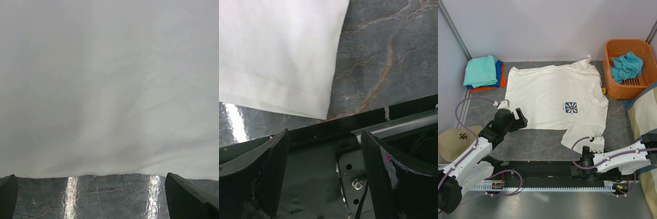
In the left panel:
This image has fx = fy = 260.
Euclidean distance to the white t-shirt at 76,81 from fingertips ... 10 centimetres
